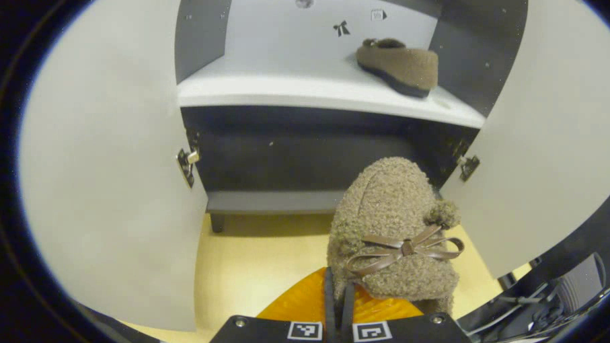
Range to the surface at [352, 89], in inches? ~10.6 in
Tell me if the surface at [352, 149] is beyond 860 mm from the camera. No
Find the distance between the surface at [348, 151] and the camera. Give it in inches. ~17.9 in
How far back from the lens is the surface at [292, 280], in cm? ~32.5 cm
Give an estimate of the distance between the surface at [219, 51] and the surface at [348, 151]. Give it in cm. ~37.0 cm
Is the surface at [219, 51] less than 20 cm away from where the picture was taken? No
